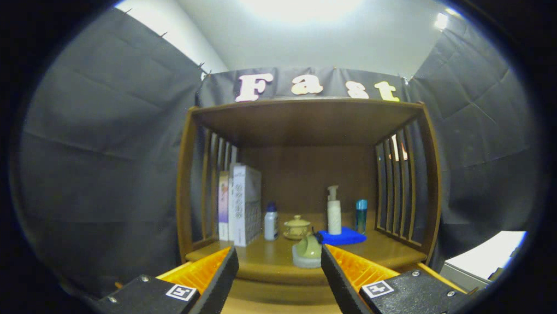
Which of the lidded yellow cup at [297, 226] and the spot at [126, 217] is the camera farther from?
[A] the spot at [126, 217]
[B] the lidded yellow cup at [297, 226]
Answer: A
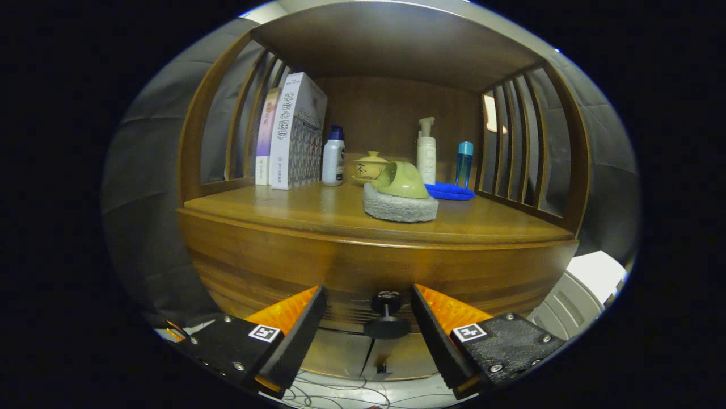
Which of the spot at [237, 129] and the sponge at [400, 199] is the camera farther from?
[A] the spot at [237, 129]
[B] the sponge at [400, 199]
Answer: A
